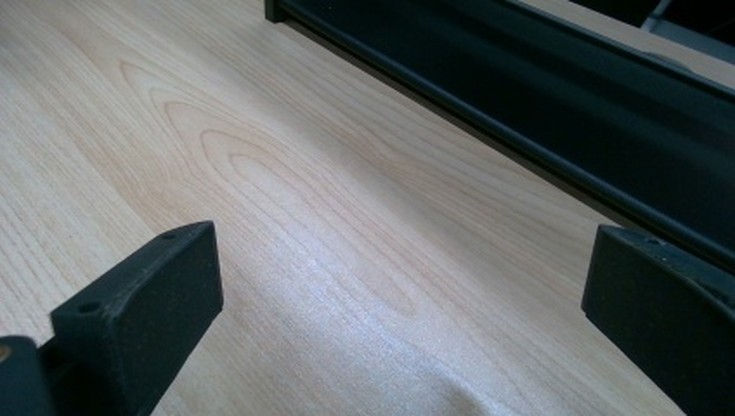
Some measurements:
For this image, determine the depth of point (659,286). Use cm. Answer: 7.4 cm
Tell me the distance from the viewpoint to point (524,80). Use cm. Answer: 33.2 cm
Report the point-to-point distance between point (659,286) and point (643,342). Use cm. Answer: 1.3 cm
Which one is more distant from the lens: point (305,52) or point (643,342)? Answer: point (305,52)
